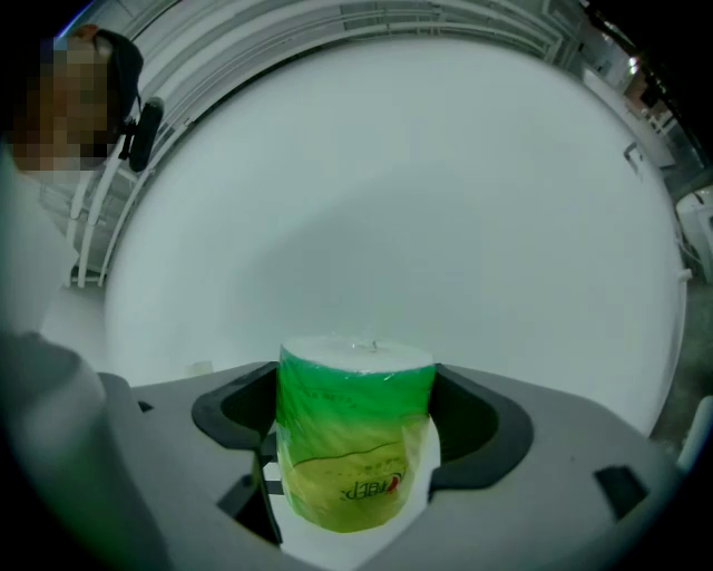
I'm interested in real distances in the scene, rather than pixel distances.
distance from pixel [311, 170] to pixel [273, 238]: 13.0 centimetres
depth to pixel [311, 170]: 24.3 centimetres
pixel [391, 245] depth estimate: 19.2 centimetres
